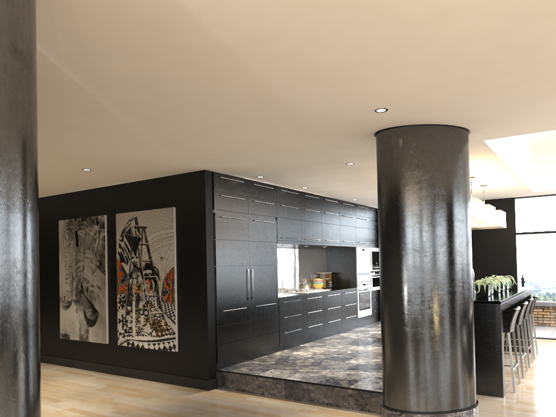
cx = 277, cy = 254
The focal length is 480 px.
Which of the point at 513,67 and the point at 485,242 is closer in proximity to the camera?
the point at 513,67

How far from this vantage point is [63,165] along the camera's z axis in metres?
5.55

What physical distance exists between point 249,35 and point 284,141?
7.26ft

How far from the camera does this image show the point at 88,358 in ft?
23.8

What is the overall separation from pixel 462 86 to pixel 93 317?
593 centimetres

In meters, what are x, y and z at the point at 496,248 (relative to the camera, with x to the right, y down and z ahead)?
(4.33, -0.11, 9.53)

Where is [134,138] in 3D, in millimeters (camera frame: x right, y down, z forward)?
(-1332, -1079, 4447)

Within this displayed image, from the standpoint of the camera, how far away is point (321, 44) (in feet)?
8.62

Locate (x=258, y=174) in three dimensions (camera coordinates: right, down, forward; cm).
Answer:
(-26, -106, 634)

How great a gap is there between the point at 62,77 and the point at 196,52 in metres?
0.94

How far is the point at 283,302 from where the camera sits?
7315 millimetres

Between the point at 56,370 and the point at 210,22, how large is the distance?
649 cm

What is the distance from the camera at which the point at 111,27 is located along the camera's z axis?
7.84 feet

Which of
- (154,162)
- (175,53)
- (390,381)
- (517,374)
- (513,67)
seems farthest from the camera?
(517,374)

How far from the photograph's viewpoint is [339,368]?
595 cm

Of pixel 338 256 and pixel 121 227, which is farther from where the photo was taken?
pixel 338 256

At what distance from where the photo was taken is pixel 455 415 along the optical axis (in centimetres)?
419

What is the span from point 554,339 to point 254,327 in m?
6.00

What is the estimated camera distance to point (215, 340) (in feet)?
19.8

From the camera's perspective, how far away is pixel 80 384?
6378 mm

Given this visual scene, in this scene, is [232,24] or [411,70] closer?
[232,24]

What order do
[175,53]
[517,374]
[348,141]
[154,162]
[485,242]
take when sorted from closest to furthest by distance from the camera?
[175,53] < [348,141] < [154,162] < [517,374] < [485,242]

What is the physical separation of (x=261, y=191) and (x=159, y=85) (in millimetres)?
3821
